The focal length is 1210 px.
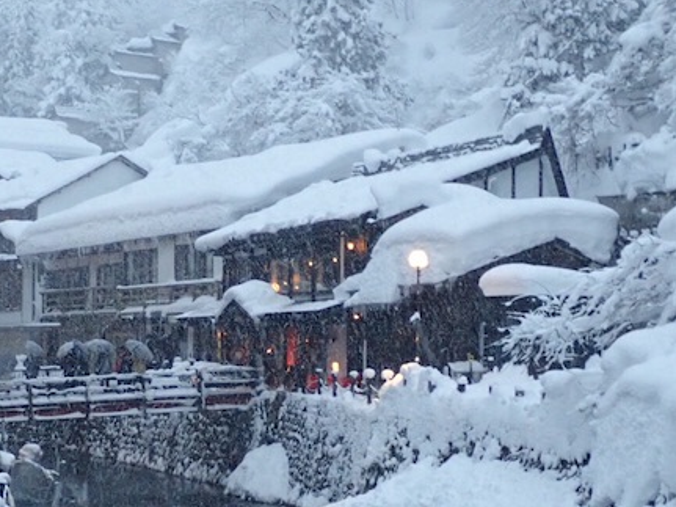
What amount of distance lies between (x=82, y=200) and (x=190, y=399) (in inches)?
878

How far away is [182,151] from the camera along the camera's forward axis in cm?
6146

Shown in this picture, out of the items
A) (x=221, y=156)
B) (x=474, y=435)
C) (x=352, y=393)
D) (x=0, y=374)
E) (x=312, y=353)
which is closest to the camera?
(x=474, y=435)

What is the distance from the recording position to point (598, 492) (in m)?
19.0

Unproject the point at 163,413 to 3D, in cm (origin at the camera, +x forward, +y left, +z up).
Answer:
(3551, 516, -475)

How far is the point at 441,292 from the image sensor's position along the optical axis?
32.0 m

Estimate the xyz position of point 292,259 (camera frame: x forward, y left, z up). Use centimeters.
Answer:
(4034, 153, -21)

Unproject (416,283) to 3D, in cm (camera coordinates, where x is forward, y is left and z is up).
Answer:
(3097, -192, -77)

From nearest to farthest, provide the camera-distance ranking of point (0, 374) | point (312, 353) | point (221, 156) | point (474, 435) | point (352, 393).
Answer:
point (474, 435) → point (352, 393) → point (312, 353) → point (0, 374) → point (221, 156)

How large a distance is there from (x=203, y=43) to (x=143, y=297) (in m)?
34.6

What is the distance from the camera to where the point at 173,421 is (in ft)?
119

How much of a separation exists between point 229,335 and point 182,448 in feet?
21.6

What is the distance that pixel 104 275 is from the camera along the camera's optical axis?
4896cm

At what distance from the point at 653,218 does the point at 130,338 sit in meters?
21.0

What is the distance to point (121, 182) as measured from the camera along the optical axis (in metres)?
57.6

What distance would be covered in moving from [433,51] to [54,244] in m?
26.4

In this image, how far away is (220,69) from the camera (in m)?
72.3

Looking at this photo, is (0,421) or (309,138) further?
(309,138)

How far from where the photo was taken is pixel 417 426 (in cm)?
2673

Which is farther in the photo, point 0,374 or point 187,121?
point 187,121

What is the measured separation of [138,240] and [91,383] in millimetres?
12356

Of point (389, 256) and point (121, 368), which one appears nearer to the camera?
point (389, 256)

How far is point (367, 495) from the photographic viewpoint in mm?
25160
